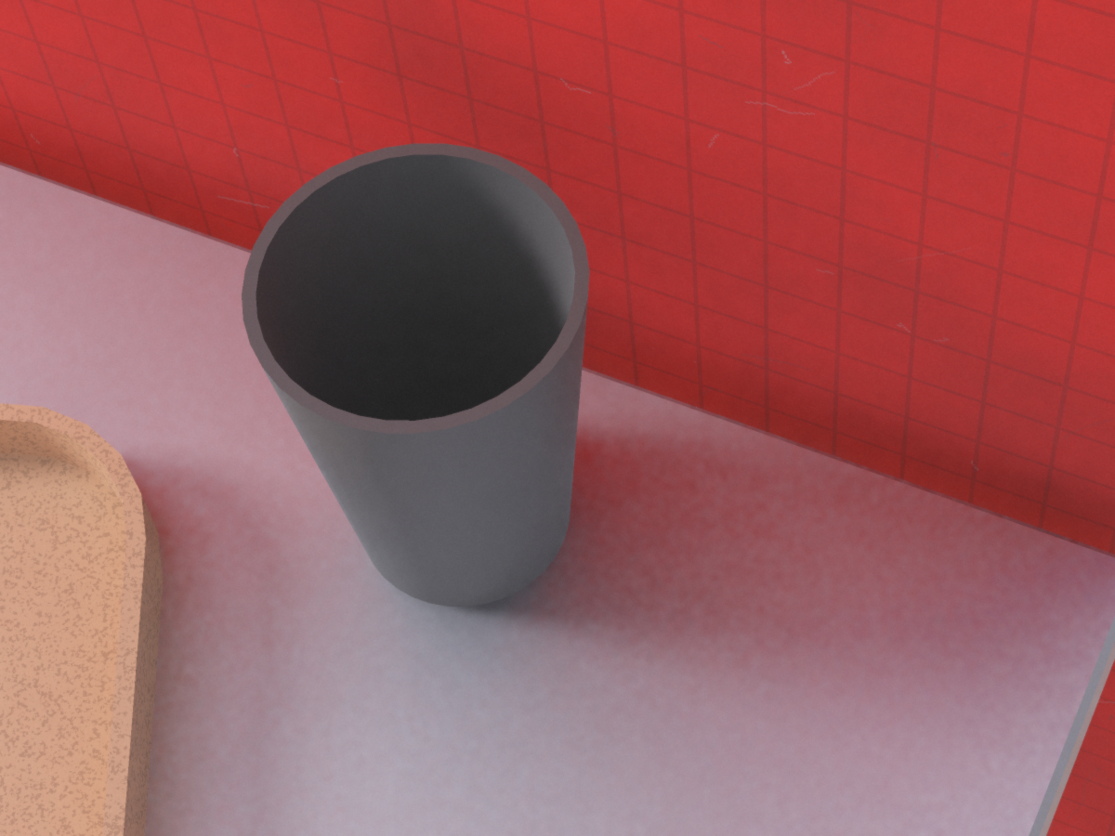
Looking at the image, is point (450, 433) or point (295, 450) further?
point (295, 450)

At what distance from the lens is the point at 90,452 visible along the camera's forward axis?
0.611m

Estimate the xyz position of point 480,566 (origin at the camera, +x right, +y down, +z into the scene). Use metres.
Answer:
(-0.017, 0.034, 0.583)

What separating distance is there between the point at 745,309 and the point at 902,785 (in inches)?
4.69

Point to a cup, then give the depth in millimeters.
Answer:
(428, 334), 598 millimeters

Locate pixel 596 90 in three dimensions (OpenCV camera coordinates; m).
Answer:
(0.008, -0.072, 0.565)

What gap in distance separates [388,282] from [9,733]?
0.447 feet

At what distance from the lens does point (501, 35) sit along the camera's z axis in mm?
563

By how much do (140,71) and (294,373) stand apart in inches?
4.95

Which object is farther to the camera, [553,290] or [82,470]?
[82,470]

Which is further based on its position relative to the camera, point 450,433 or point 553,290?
point 553,290

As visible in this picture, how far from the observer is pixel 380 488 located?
54.4cm

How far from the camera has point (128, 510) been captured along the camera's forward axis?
0.602 meters

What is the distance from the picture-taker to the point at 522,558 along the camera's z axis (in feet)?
1.936

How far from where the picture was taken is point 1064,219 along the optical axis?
529 mm

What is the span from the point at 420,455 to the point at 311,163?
14.5 cm

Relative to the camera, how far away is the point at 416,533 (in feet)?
1.851

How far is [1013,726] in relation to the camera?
57.8cm
